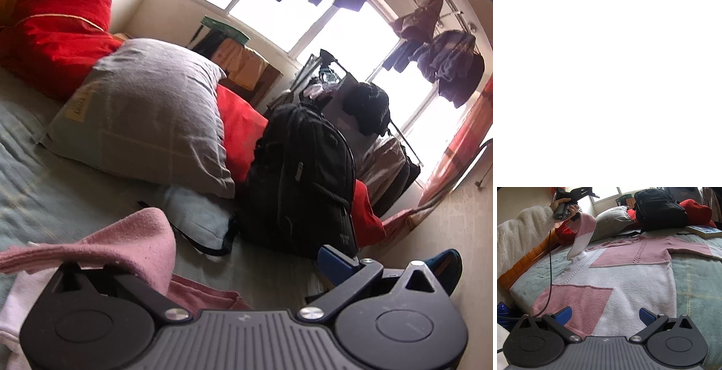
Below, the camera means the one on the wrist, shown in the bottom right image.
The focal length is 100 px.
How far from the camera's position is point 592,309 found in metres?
0.228

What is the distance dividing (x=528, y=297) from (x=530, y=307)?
0.104 meters

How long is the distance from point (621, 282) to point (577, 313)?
0.133 meters

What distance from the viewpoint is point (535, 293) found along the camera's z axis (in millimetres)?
402

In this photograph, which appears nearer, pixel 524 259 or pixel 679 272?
pixel 679 272

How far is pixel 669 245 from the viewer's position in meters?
0.323

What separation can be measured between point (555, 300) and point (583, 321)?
14.4 centimetres

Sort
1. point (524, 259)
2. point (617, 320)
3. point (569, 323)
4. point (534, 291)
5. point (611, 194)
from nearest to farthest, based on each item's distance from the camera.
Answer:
1. point (617, 320)
2. point (569, 323)
3. point (534, 291)
4. point (524, 259)
5. point (611, 194)

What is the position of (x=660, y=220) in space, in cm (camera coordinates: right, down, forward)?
(32.6, -38.0, 47.8)

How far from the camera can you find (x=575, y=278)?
0.359m

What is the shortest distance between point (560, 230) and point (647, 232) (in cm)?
105.4

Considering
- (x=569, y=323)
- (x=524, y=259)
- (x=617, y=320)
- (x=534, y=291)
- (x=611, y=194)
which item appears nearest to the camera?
(x=617, y=320)

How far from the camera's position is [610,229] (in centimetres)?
71.1

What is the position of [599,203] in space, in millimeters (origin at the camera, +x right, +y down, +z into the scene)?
(-190, -2111, 2139)

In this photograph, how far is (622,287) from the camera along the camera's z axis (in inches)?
9.86

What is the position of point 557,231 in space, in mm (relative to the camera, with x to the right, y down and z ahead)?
(-638, -692, 1139)

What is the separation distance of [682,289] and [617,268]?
0.197 meters

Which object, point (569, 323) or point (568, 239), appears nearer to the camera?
point (569, 323)

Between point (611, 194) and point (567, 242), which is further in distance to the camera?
point (611, 194)

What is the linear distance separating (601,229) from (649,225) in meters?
0.372

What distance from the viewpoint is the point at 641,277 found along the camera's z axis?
25.0cm

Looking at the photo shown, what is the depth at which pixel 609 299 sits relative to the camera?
0.763 feet

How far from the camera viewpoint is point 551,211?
23.1 cm
